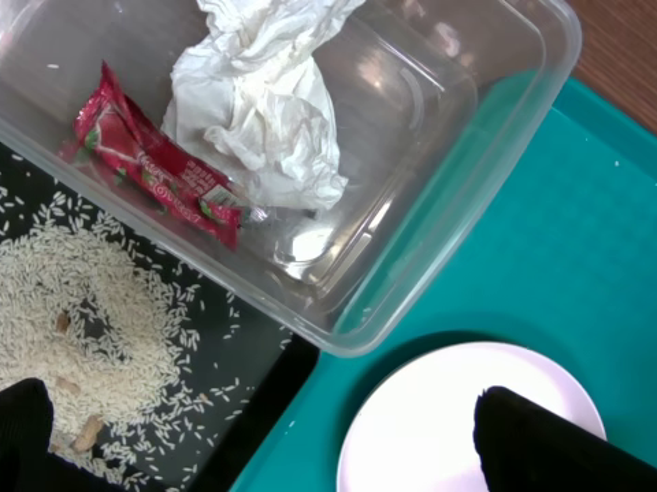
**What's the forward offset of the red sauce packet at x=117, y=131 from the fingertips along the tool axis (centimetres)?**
18.3

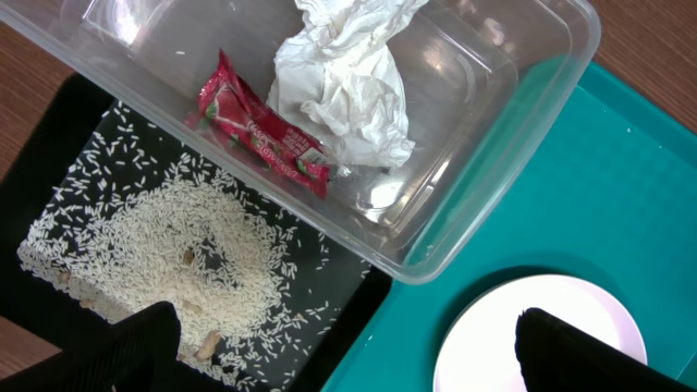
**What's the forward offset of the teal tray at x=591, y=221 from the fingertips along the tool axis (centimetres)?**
19.8

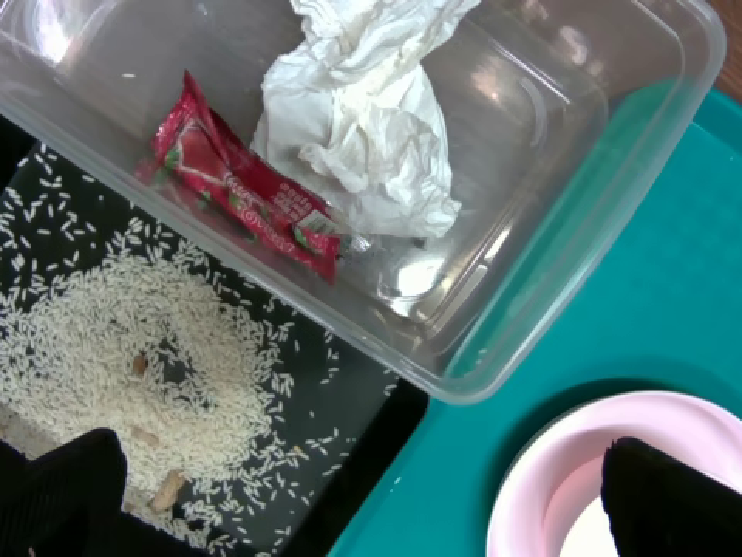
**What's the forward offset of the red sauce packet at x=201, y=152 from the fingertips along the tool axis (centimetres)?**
18.8

